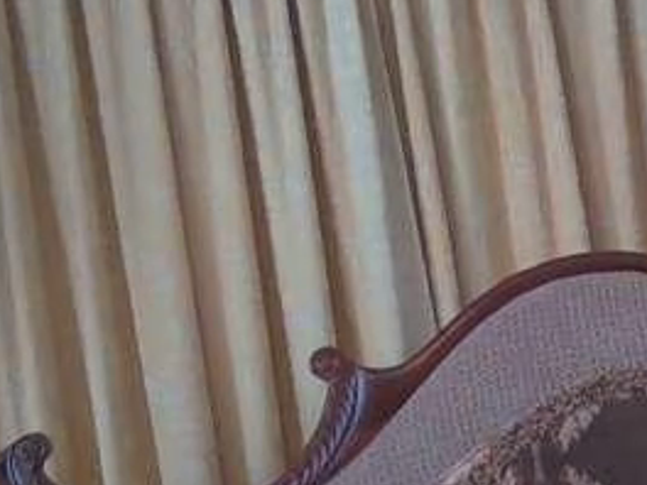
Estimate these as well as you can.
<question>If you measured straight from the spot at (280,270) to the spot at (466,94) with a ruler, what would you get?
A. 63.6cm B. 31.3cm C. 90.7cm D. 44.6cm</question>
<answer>A</answer>
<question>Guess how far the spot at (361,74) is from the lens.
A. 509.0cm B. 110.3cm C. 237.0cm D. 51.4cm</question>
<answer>C</answer>
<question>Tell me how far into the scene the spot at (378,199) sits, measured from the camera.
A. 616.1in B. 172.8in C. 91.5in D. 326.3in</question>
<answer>C</answer>
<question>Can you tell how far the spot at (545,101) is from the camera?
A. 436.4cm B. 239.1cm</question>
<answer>B</answer>
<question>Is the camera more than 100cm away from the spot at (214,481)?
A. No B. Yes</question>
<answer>B</answer>
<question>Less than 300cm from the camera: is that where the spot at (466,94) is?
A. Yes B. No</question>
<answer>A</answer>
